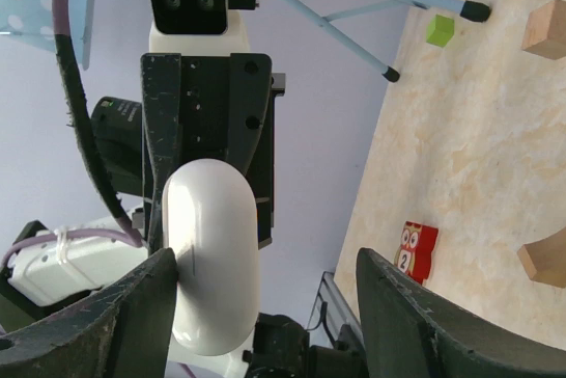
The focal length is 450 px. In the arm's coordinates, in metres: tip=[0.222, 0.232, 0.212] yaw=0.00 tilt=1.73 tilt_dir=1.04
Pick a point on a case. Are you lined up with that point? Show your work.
Case: pixel (211, 254)
Spot straight below the gripper: (269, 257)
Error right in the picture ≈ 0.000 m
Error up in the picture ≈ -0.009 m
Picture right, in the arm's axes = (cos(yaw), sin(yaw)) = (cos(0.00), sin(0.00)) = (1.000, 0.000)
Picture up, in the arm's axes = (-sin(yaw), cos(yaw)) = (0.000, 1.000)
Move = error right × picture right + error up × picture up = 0.000 × (1.000, 0.000) + (-0.009) × (0.000, 1.000) = (0.000, -0.009) m
New position = tip + move = (0.222, 0.232) + (0.000, -0.009) = (0.222, 0.223) m
Length of the move = √(0.000² + (-0.009)²) = 0.009 m
Lined up (within 0.02 m)? 0.009 < 0.02, so yes
